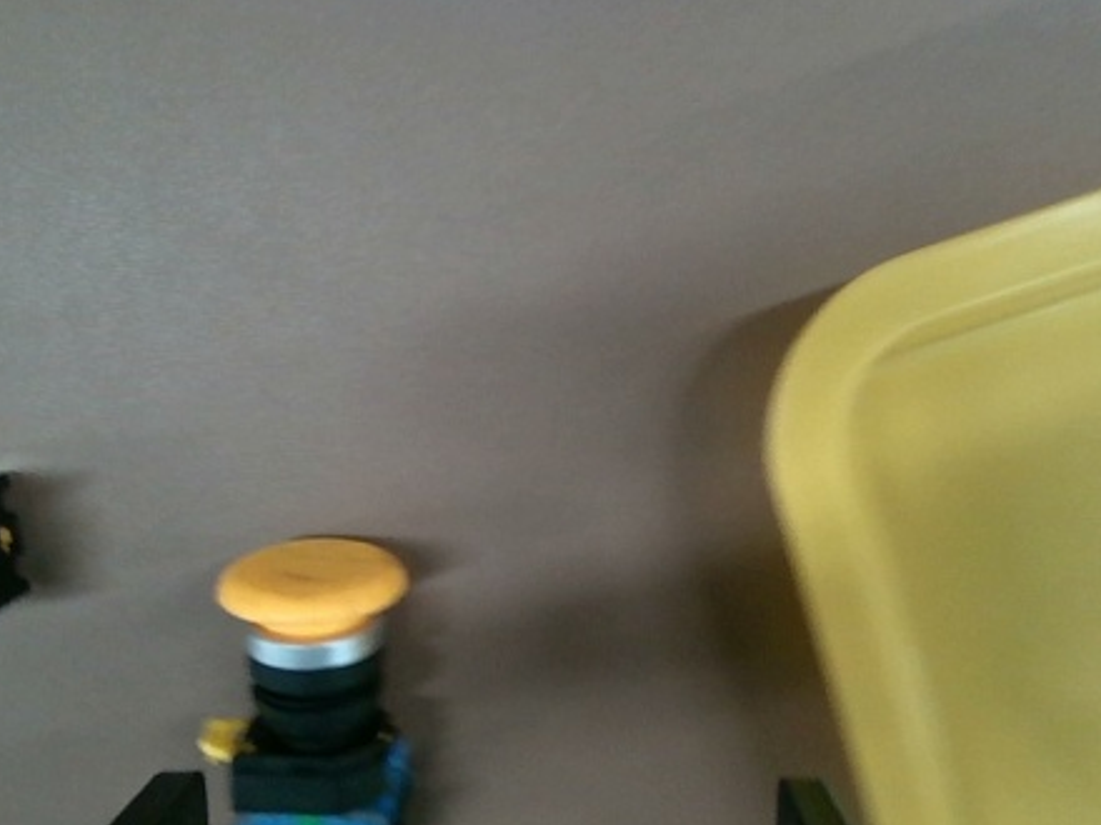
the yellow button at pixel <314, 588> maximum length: 3.8 cm
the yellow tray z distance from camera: 21.8 cm
